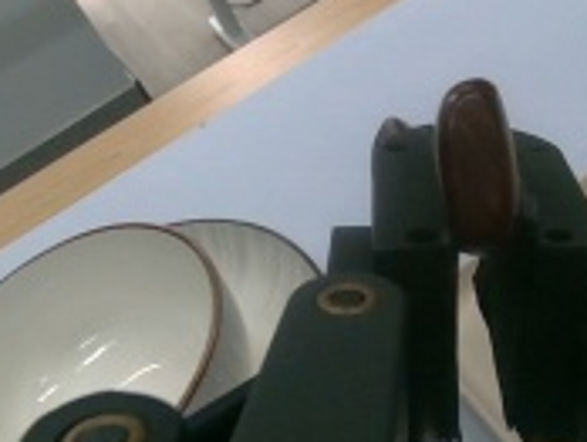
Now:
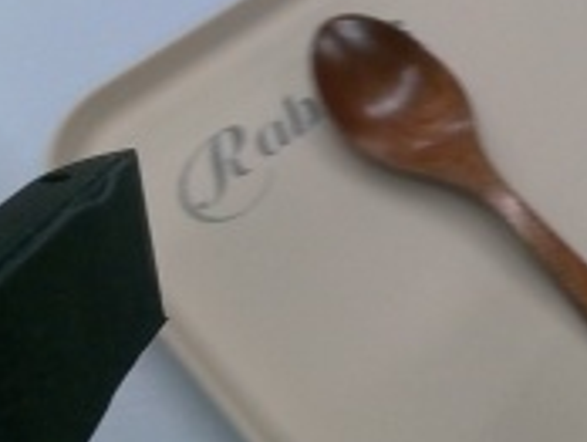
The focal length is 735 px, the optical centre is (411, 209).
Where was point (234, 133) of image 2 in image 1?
out of view
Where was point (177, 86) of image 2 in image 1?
hidden
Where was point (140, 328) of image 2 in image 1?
on the gripper
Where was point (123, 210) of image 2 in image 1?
on the gripper
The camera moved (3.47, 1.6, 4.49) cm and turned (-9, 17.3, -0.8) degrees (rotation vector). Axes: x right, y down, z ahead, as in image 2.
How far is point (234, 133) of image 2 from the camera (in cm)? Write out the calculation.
Same point in image 1: out of view, so can't triangulate
Depth by eye ≈ 24.1 cm
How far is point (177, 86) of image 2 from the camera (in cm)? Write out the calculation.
Same point in image 1: hidden, so can't triangulate
Depth by eye ≈ 25.3 cm
